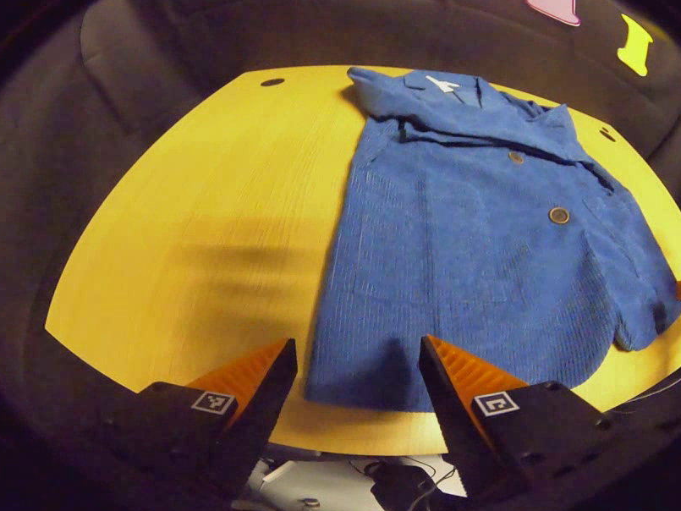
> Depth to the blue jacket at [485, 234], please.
21.0 centimeters
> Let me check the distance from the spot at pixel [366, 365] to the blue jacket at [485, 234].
15.7 centimeters
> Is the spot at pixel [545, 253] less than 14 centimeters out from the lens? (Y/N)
N
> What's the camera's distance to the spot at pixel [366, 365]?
15.9 centimeters
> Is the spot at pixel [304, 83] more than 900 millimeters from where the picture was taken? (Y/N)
N
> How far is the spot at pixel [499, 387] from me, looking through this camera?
7.9 centimeters
